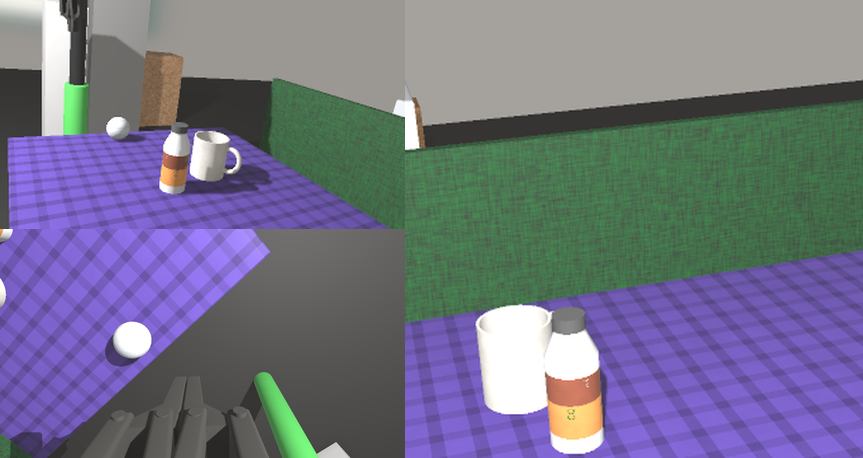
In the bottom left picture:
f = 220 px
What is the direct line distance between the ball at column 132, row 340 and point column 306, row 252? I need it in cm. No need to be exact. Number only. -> 86
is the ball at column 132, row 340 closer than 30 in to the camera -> yes
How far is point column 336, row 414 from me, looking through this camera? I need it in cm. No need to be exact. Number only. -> 109
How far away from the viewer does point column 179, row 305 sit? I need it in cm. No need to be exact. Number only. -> 35
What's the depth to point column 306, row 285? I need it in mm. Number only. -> 925
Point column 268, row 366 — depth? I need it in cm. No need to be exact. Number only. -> 104
